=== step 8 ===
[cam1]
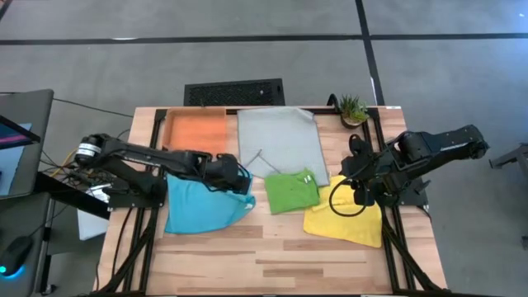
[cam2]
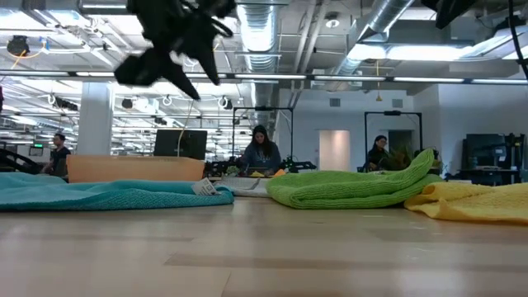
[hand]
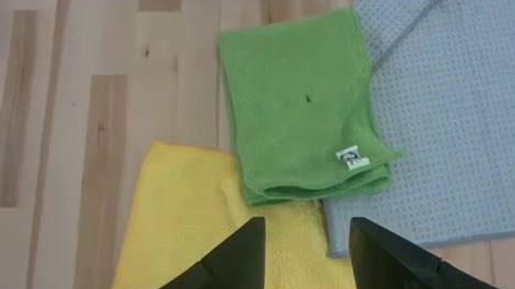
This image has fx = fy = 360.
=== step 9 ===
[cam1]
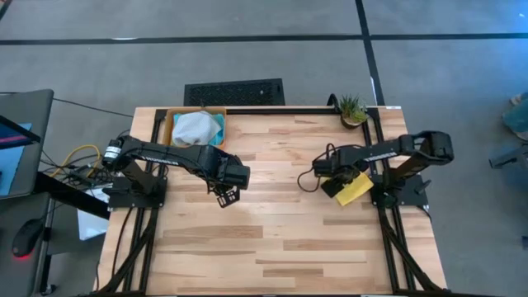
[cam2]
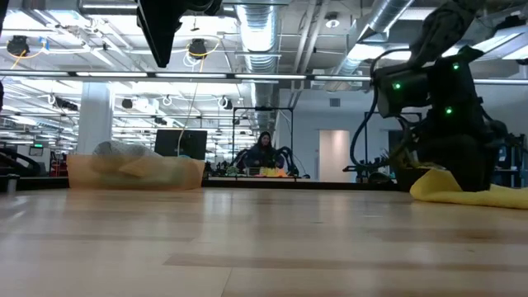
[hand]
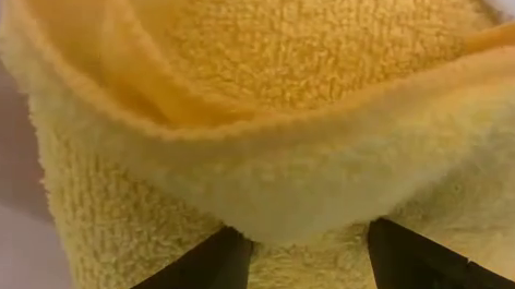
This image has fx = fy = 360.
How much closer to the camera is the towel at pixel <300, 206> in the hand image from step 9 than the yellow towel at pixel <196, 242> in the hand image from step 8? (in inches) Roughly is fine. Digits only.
10

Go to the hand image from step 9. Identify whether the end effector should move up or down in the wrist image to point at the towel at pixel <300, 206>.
up

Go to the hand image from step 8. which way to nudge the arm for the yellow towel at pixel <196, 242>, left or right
left

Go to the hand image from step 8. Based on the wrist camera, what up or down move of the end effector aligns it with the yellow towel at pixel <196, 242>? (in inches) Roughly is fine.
5 down

